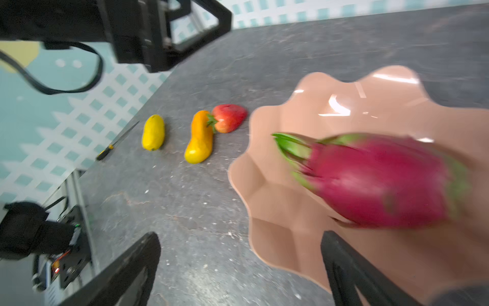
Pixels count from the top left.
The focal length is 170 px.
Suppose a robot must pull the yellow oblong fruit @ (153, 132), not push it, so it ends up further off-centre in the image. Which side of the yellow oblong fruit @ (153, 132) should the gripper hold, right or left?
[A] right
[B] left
[B] left
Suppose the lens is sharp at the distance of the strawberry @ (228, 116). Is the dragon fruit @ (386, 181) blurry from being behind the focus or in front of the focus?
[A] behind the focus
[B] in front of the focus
[B] in front of the focus
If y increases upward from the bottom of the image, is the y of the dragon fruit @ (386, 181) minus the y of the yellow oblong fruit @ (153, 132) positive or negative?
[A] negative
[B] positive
[A] negative
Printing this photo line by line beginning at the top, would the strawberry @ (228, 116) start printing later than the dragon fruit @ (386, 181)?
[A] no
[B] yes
[A] no
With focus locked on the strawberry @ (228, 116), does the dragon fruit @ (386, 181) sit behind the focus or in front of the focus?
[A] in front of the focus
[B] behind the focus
[A] in front of the focus
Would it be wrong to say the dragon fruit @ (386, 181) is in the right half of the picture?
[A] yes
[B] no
[B] no
